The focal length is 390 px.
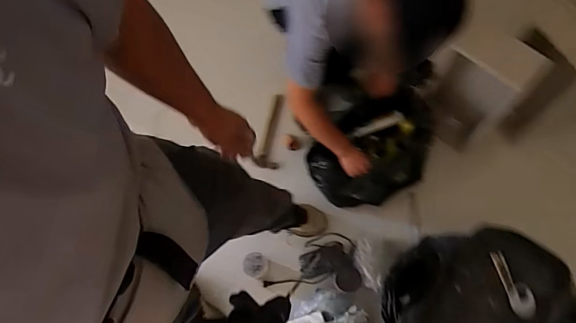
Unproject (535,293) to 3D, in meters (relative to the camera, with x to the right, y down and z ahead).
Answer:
(0.660, 0.353, 1.041)

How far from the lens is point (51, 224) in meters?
0.268

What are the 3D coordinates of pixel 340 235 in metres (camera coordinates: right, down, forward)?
(0.196, 0.278, 1.460)

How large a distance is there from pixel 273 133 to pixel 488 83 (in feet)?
2.747

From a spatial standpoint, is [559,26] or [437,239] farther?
[559,26]

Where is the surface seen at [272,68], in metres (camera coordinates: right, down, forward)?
(-0.066, -0.398, 1.675)

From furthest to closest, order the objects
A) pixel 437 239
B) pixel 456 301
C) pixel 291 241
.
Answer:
pixel 291 241, pixel 437 239, pixel 456 301

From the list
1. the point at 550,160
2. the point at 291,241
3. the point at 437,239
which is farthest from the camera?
the point at 550,160

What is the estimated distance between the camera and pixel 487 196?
2.291 meters

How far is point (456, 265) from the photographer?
41.07 inches

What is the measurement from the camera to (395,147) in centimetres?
150.8

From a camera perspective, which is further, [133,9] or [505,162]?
[505,162]

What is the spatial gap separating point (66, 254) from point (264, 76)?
149.3cm

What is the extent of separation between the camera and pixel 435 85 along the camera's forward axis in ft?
5.023

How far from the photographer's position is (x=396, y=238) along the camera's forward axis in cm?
145.5

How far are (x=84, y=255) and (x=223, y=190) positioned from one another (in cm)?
48.1

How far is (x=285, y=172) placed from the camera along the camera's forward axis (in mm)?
1556

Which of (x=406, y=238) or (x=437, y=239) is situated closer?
(x=437, y=239)

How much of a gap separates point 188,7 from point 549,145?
6.430 ft

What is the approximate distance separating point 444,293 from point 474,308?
8.0cm

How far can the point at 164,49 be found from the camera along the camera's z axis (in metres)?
0.568

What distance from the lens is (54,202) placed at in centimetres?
26.6

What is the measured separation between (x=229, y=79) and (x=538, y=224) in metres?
1.830
